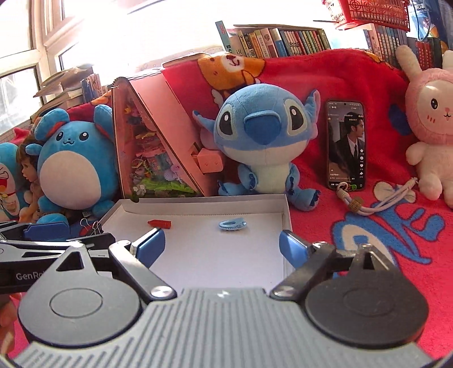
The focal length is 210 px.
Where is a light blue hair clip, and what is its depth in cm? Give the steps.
Position in the image: (233, 224)
Edges: (220, 227), (246, 222)
Span in the image = √((246 - 220)² + (227 - 222)²) = 26 px
Physical span ≈ 3.8 cm
Distance = focal length · physical span / span in the image = 210 · 3.8 / 26 = 30.7 cm
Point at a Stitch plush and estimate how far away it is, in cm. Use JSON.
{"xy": [263, 136], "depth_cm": 26.4}
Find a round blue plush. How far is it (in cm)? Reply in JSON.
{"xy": [75, 161], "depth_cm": 30.9}
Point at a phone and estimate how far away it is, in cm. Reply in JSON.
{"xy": [346, 144], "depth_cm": 32.8}
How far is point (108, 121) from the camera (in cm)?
32.5
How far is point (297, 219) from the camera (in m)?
0.29
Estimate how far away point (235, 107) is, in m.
0.27
